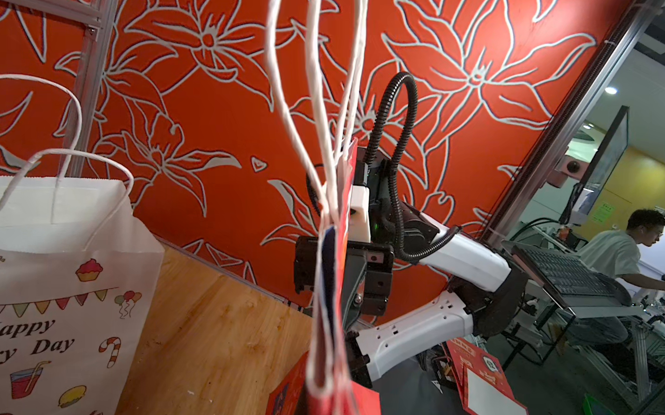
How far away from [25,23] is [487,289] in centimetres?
93.7

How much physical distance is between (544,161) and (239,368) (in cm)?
72.8

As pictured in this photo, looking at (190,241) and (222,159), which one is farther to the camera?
(190,241)

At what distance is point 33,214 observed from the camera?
344mm

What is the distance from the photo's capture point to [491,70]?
663 mm

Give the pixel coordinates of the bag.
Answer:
(327,319)

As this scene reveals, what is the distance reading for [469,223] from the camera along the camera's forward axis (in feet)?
2.507

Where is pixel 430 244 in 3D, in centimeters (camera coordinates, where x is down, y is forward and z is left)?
(4.6, 41.9, -12.9)

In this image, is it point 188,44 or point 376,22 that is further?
point 188,44

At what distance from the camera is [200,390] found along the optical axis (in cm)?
50.3

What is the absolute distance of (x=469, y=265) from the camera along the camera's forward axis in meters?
0.474

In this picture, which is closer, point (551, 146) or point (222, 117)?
point (551, 146)

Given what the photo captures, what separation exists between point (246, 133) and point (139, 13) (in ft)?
1.132

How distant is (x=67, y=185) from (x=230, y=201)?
0.452 m

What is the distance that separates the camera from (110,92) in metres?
0.758

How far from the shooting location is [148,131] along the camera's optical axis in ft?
2.548

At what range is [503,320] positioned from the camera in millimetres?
533

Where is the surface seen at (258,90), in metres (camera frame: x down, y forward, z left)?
(-0.256, 0.723, 0.172)
